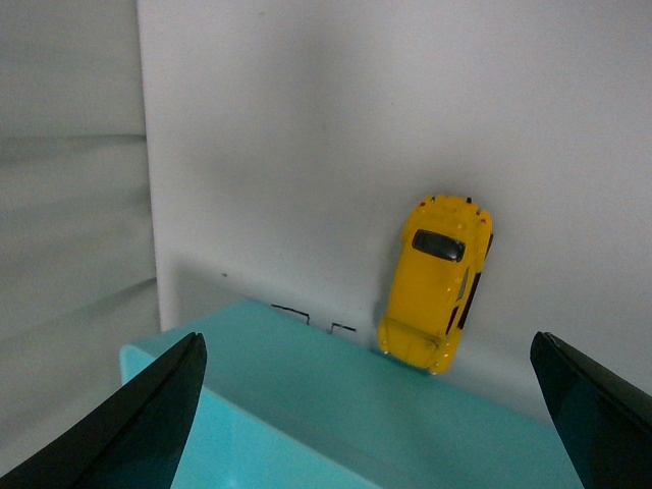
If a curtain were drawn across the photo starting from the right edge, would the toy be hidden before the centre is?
yes
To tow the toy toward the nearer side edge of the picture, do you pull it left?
no
